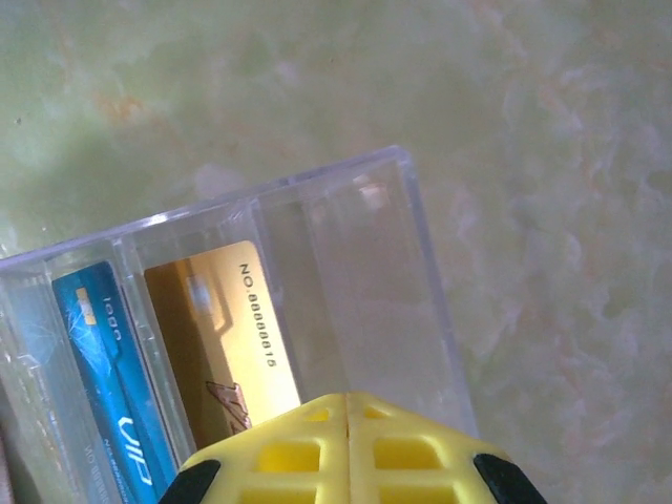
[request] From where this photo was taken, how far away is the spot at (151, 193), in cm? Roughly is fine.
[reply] 14 cm.
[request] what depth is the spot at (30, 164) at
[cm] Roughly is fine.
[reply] 14 cm.
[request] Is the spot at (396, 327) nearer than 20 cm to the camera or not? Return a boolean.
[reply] True
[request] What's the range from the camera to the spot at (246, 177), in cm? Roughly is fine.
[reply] 14 cm.
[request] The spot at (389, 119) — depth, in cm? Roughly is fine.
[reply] 15 cm.
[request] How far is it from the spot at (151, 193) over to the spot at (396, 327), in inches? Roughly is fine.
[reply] 4 in.
